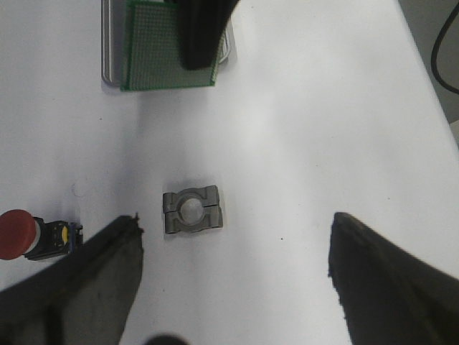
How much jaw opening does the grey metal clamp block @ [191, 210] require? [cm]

5.2cm

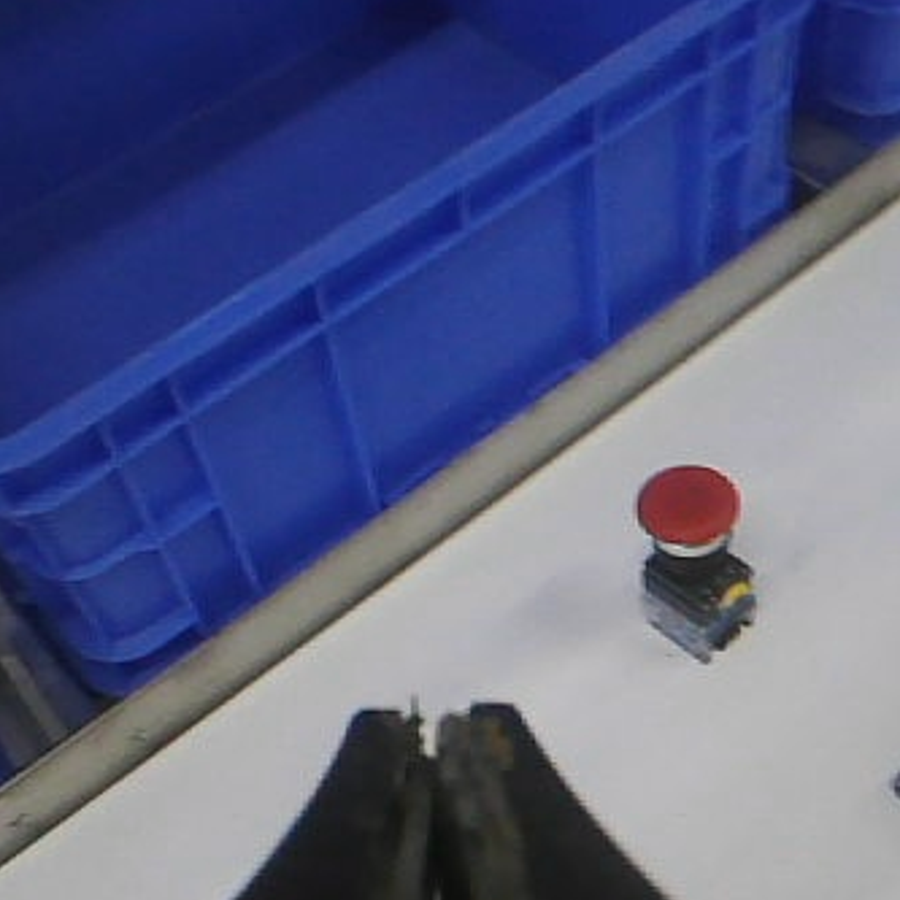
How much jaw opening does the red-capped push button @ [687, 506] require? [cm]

3.6cm

